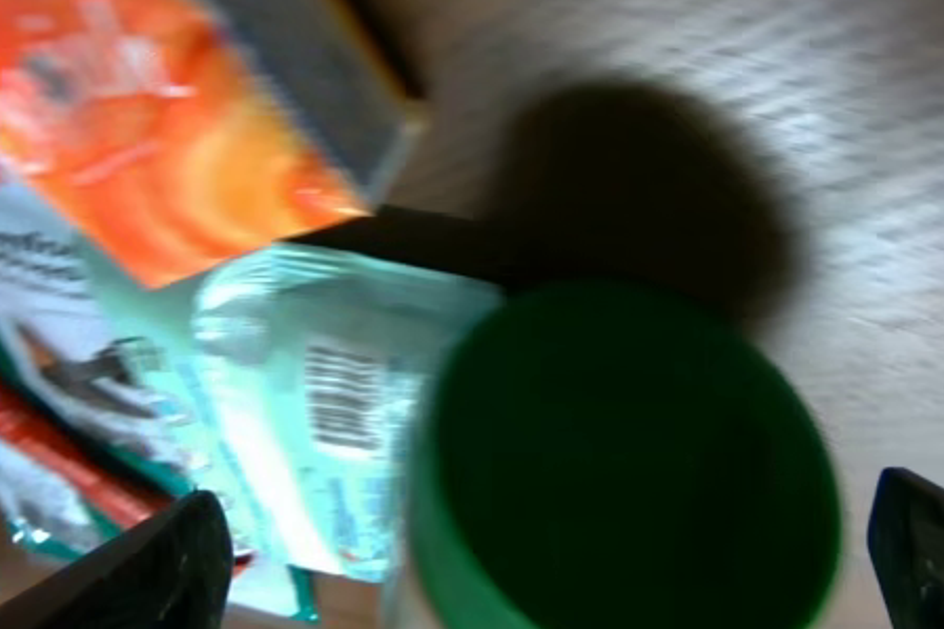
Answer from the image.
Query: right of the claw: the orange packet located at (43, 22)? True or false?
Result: false
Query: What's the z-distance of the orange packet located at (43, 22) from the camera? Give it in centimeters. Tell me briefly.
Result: The camera is 7.8cm from the orange packet located at (43, 22).
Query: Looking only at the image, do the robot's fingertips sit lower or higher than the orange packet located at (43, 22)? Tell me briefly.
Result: In the image, the robot's fingertips appear lower than the orange packet located at (43, 22).
